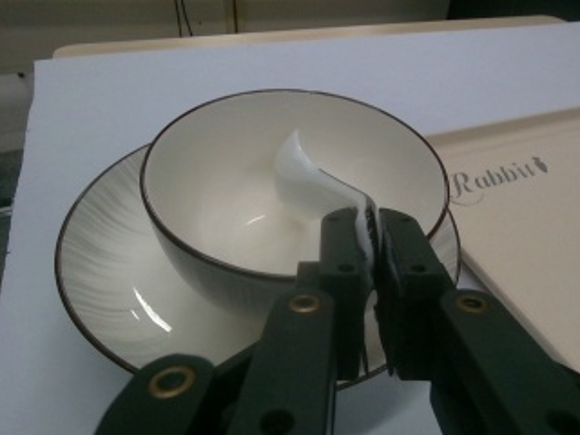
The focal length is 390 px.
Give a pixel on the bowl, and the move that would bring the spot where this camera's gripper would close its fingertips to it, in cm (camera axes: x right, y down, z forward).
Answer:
[216,194], offset (-5.4, -1.8, 7.2)

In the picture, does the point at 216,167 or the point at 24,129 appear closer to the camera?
the point at 216,167

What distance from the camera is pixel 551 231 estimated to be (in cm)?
22.6

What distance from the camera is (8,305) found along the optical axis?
0.626ft

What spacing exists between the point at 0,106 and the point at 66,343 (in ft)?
5.244

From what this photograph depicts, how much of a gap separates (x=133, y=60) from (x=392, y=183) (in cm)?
31.4

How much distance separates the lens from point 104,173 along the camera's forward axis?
0.210 m

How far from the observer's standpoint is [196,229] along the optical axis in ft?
0.570

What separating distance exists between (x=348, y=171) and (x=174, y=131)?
0.081 m

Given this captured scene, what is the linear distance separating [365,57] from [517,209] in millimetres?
251

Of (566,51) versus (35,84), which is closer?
(35,84)

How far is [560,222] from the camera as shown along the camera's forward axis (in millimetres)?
232

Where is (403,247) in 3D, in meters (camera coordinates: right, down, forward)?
(0.026, 0.007, 0.087)

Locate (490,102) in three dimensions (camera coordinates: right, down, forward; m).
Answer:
(0.189, -0.109, 0.354)

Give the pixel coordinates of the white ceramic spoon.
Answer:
[310,178]

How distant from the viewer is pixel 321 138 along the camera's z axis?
0.194m

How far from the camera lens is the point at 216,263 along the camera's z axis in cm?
11.5

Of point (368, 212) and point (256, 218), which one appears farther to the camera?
point (256, 218)

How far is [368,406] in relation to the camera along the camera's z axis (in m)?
0.155
